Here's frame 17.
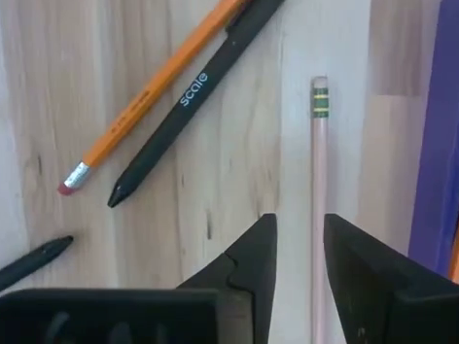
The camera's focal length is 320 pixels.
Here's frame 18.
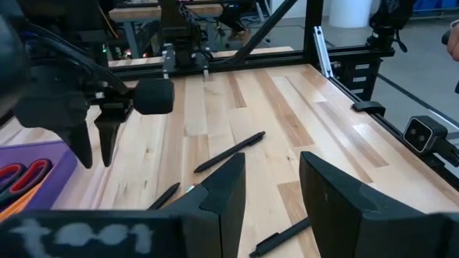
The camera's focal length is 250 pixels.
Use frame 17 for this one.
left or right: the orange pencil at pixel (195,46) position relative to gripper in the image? Left
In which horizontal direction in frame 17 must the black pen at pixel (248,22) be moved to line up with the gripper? Right
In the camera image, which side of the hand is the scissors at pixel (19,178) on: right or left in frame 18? Left
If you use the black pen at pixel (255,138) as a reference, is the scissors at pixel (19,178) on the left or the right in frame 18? Left
